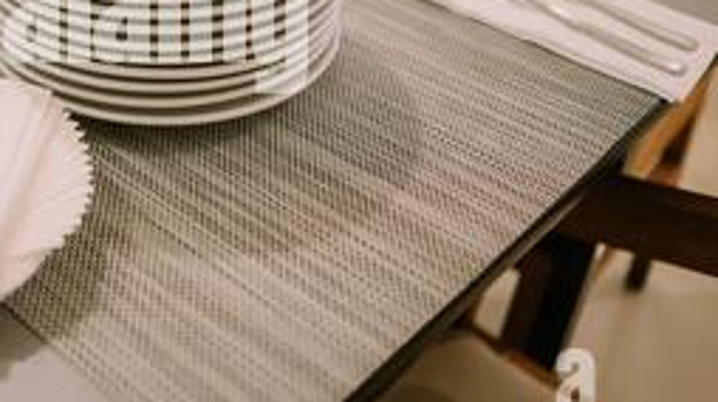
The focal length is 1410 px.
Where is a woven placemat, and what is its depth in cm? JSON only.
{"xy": [315, 219], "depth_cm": 74.2}
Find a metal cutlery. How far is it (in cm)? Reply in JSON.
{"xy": [552, 9], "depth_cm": 90.6}
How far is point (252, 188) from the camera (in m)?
0.764
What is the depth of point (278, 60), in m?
0.794
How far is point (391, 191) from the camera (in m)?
0.762
